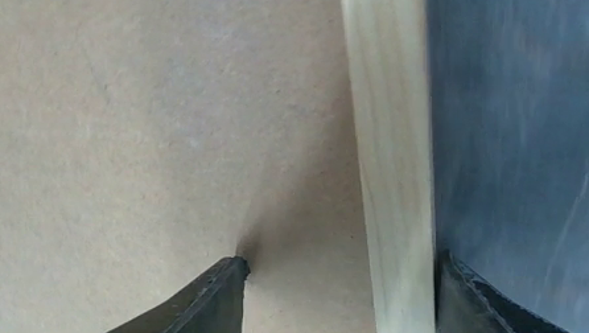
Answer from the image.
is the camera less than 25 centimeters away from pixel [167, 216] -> yes
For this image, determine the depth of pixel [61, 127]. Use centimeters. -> 15.0 centimeters
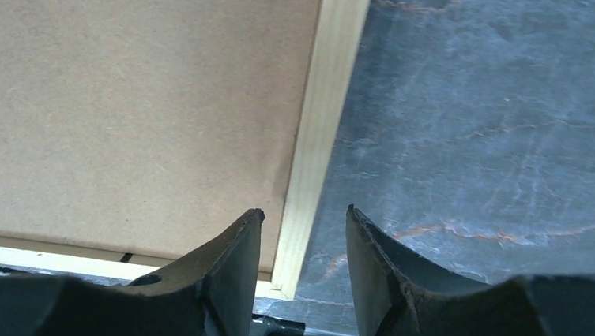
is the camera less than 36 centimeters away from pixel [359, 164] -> yes
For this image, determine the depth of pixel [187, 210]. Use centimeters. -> 18.0 centimeters
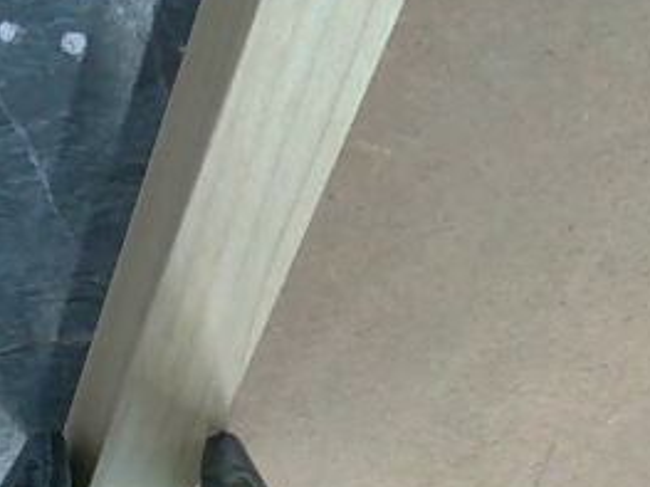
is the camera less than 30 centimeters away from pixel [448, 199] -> yes
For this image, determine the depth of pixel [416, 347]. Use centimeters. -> 15.4 centimeters
